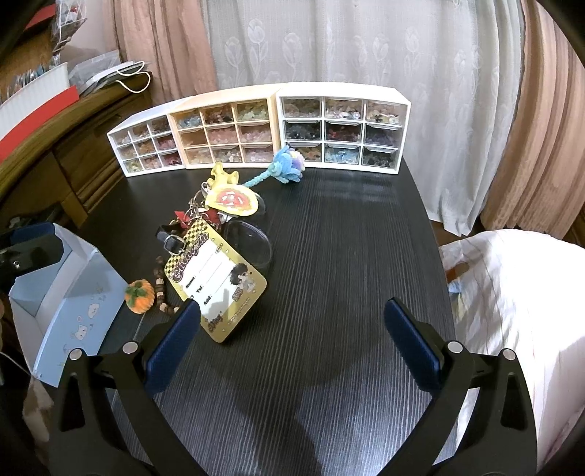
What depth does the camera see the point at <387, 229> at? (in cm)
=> around 24.0 centimeters
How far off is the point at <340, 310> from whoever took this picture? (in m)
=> around 0.180 meters
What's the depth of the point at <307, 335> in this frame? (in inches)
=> around 6.6 inches
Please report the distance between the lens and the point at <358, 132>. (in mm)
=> around 284 millimeters
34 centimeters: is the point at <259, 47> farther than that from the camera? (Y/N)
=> Y
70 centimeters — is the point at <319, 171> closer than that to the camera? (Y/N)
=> Y
